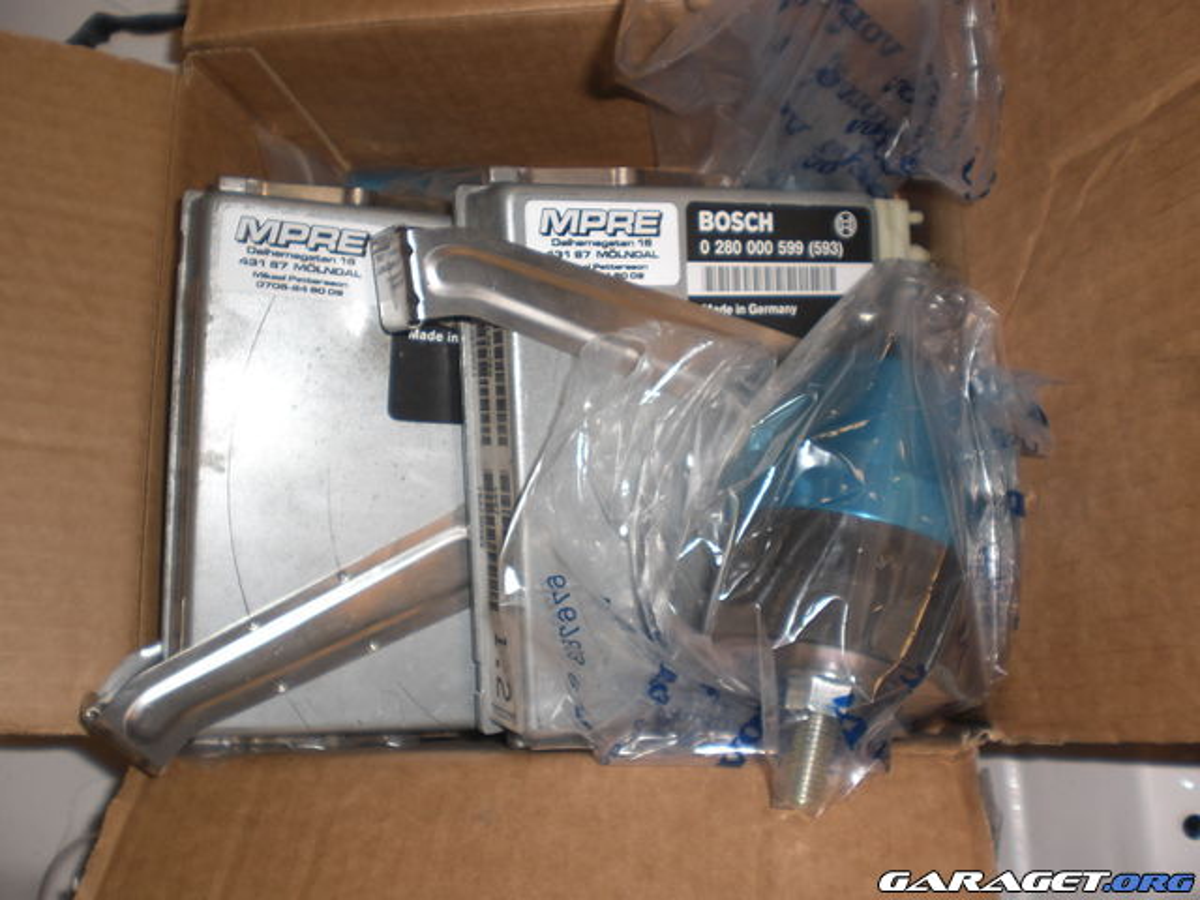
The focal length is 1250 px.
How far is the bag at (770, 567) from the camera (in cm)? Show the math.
Opposite edges: (853, 287), (853, 788)
Real size: about 17.2 cm
Apparent size = 788 - 287 = 501 px
Distance = focal length * real size / apparent size = 1250 * 17.2 / 501 = 42.9 cm
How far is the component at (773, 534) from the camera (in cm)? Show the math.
Opposite edges: (862, 278), (858, 784)
Real size: about 17.4 cm
Apparent size = sqrt((862 - 858)^2 + (784 - 278)^2) = 506 px
Distance = focal length * real size / apparent size = 1250 * 17.4 / 506 = 43.0 cm
